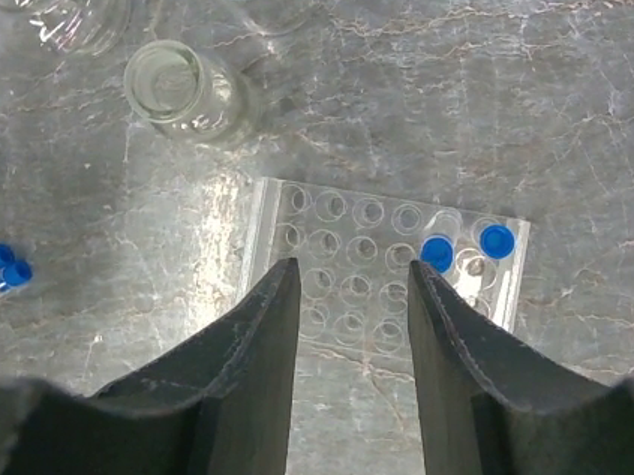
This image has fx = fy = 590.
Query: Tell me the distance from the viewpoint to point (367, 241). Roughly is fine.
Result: 0.31 m.
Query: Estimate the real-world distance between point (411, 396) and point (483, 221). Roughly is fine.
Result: 0.10 m.
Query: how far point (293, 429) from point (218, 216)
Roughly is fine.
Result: 0.12 m.
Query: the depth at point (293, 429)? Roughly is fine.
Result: 0.32 m.
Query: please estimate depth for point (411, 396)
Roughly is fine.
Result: 0.31 m.
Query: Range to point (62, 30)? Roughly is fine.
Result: 0.30 m.
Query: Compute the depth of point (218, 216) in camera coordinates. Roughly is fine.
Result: 0.32 m.
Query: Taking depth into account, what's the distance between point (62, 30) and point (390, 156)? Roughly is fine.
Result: 0.18 m.
